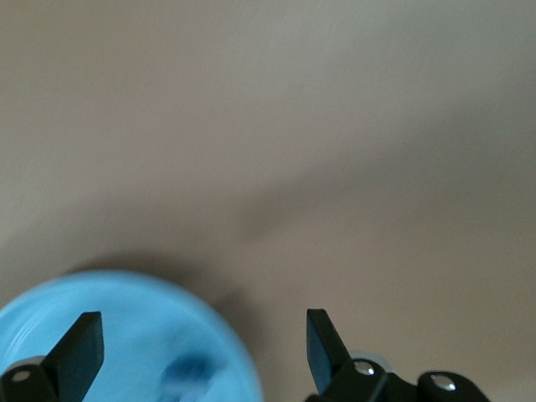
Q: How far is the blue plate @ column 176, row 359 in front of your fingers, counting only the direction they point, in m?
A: Approximately 0.085 meters.
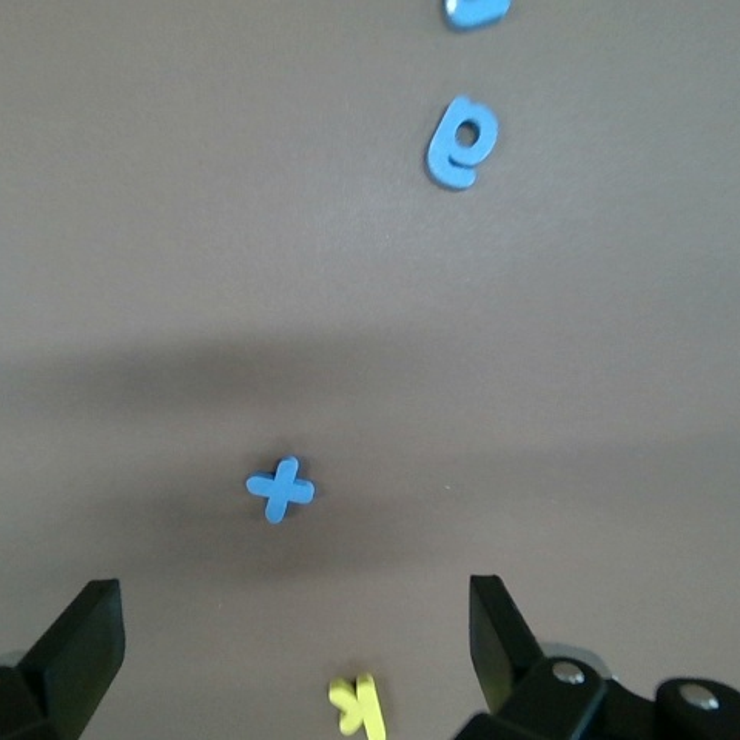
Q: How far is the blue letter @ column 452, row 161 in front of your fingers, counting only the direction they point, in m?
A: Approximately 0.100 meters.
